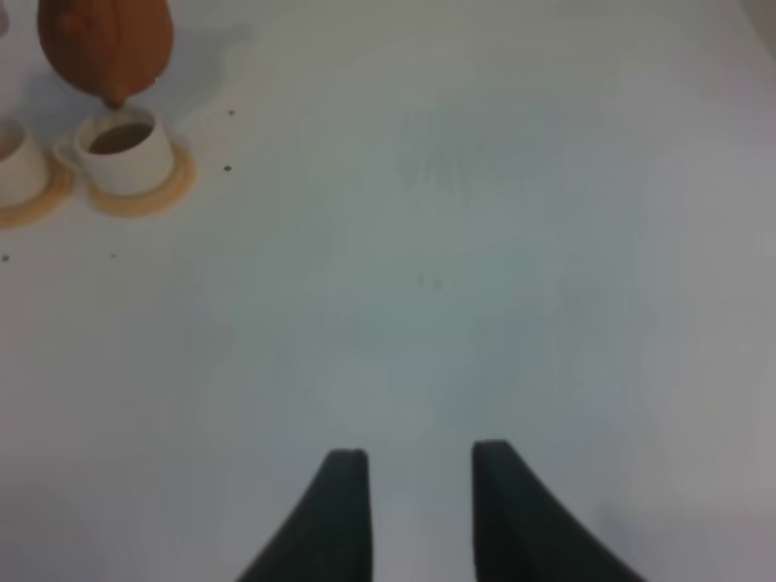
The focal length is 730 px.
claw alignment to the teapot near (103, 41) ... Left: 16.1 centimeters / up: 4.8 centimeters.
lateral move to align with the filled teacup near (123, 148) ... Left: 17.0 centimeters.
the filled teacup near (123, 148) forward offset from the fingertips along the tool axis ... 36.9 centimeters.
